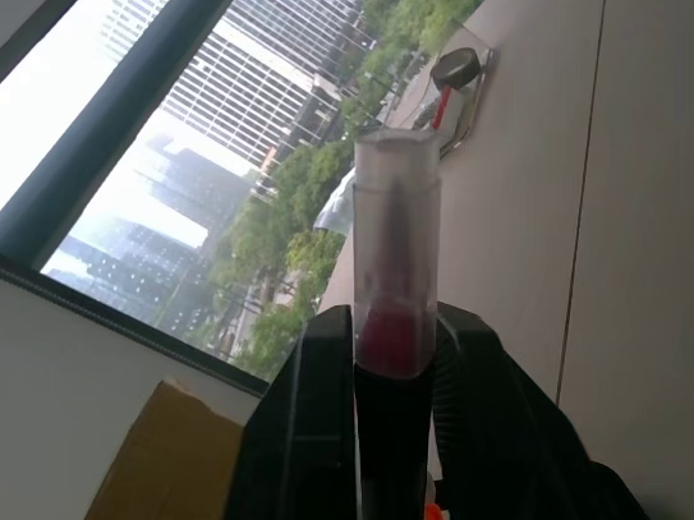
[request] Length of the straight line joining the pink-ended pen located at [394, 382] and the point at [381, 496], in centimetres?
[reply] 2.0 cm
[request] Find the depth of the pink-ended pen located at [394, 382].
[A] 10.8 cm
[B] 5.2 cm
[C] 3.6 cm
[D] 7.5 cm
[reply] D
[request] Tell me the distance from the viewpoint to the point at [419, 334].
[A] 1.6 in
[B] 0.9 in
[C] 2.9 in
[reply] C
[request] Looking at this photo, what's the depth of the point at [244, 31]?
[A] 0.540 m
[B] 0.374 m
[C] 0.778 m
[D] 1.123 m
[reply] D
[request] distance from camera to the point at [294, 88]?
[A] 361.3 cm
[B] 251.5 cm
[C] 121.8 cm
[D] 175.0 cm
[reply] C
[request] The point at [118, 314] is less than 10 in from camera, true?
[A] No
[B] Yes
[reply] A
